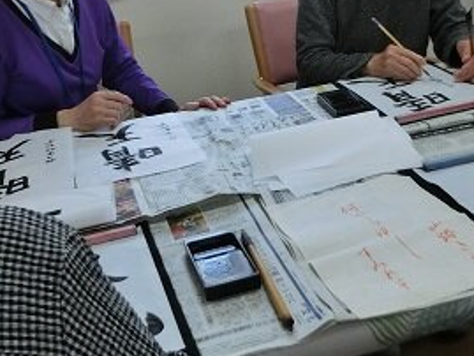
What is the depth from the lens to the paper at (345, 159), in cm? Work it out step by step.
Opposite edges: (253, 175), (410, 136)
Physical span across the view ≈ 30.9 cm
Apparent span = √((410 − 253)² + (175 − 136)²) = 162 px
Focal length ≈ 730 px
Distance = focal length × physical span / apparent span = 730 × 30.9 / 162 = 139.2 cm
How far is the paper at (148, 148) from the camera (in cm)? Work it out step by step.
Opposite edges: (75, 169), (202, 147)
Physical span across the view ≈ 26.4 cm
Apparent span = √((202 − 75)² + (169 − 147)²) = 129 px
Distance = focal length × physical span / apparent span = 730 × 26.4 / 129 = 149.4 cm
